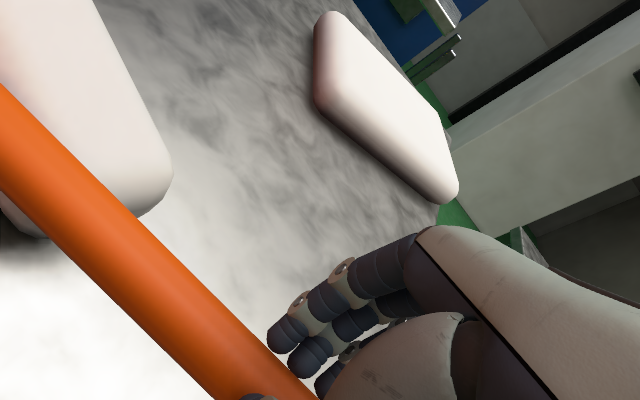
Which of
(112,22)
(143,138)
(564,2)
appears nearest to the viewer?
(143,138)

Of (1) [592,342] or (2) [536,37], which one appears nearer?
(1) [592,342]

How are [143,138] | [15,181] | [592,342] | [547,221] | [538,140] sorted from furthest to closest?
[547,221], [538,140], [143,138], [15,181], [592,342]

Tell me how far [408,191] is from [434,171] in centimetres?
6.1

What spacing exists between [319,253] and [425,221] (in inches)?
13.18

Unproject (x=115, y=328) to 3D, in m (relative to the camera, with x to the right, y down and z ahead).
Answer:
(-0.138, 0.087, 0.285)

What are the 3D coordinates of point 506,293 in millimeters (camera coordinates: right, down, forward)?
(34, 17, 77)

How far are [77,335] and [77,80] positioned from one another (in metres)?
0.16

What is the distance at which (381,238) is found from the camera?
613mm

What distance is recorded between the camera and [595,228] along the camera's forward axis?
4813 mm

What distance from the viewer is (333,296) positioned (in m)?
0.15

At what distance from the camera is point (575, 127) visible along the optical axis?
10.319ft

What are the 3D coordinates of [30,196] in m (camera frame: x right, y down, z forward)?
(-0.093, -0.001, 0.135)

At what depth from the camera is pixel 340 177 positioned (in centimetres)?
60.9

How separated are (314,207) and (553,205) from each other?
351.5 cm

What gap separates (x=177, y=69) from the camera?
1.497 ft

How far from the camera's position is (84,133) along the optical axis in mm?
244

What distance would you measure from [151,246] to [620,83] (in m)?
3.60

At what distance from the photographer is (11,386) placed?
231 mm

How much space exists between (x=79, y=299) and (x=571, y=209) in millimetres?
5786

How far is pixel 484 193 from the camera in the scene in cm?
361.1

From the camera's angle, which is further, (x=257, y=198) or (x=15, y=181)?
(x=257, y=198)
